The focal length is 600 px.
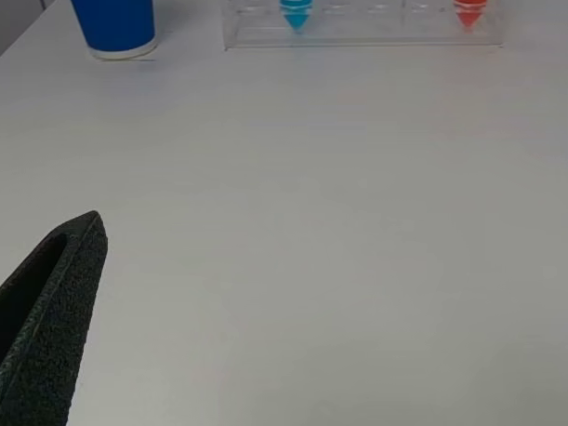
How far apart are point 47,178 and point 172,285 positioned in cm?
13.9

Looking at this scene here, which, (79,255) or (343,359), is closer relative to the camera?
(79,255)

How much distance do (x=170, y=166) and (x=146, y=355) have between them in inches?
6.03

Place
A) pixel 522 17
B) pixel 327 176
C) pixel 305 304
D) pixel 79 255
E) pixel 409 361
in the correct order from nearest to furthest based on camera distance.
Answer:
pixel 79 255
pixel 409 361
pixel 305 304
pixel 327 176
pixel 522 17

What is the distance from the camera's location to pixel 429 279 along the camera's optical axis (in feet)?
0.989

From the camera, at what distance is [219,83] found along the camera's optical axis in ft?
1.587

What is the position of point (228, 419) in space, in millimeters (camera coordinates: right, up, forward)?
(-23, -85, 244)

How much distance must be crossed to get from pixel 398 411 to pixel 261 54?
14.18 inches

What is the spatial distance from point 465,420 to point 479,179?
173 millimetres

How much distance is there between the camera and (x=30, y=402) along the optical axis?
0.083 meters

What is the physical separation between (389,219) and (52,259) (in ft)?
0.843

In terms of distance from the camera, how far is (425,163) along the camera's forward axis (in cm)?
38.3

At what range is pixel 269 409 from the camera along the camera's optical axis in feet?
0.810

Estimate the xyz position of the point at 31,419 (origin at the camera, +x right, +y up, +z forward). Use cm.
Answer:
(-3.5, -2.9, 8.4)

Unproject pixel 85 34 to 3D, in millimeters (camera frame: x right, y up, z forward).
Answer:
(-168, 150, 522)

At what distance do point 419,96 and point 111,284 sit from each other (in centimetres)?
26.9

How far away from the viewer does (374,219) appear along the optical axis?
340 mm

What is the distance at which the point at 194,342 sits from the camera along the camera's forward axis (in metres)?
0.277

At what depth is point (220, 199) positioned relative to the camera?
362 mm

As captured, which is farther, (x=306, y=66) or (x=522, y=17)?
(x=522, y=17)

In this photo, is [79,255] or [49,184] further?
[49,184]

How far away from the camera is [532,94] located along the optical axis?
45.0cm

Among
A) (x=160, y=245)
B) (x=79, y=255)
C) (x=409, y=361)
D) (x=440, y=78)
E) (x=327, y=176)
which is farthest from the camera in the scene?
(x=440, y=78)
